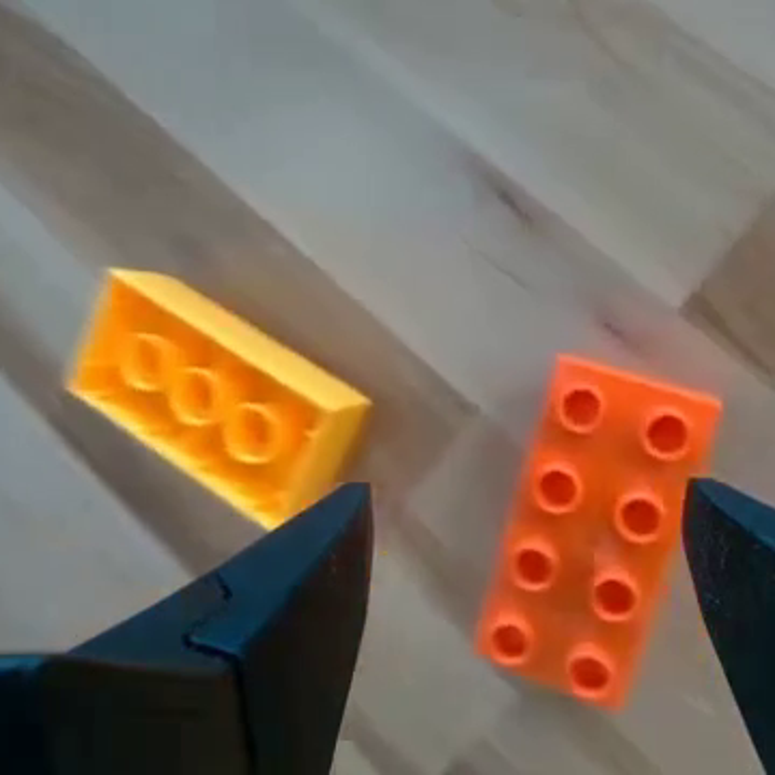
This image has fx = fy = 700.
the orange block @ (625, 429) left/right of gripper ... right
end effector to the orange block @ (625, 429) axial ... 0.9 inches
